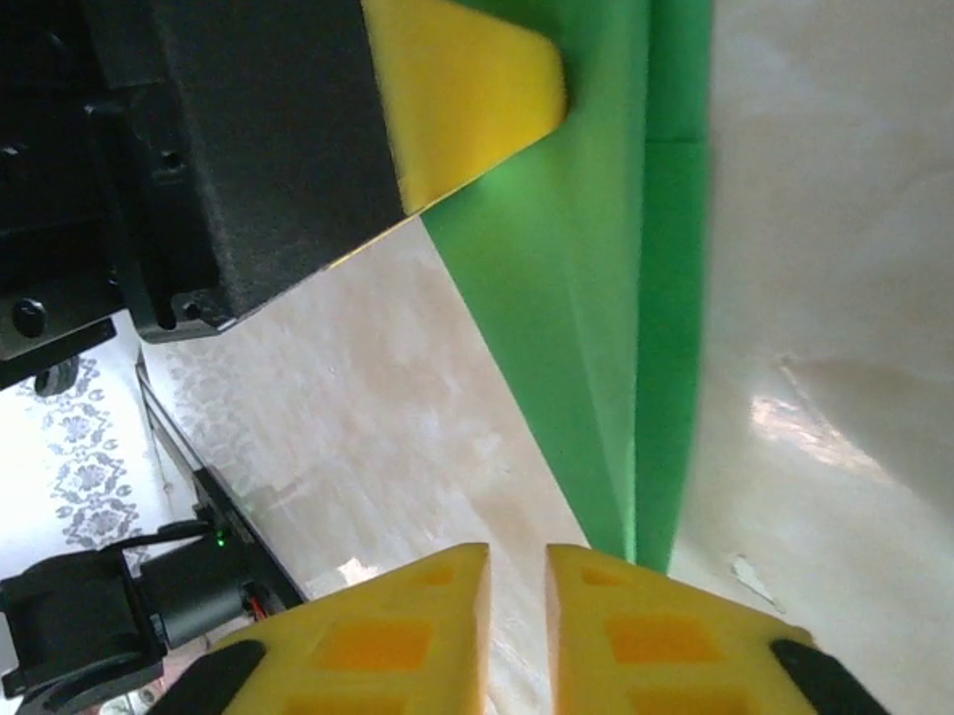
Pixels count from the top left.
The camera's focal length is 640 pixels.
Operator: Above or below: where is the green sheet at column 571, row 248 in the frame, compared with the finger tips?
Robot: above
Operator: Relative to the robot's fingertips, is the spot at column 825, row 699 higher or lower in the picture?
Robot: lower
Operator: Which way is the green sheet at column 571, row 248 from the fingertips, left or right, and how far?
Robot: 1.1 centimeters right
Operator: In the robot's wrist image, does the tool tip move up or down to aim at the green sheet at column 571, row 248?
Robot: up
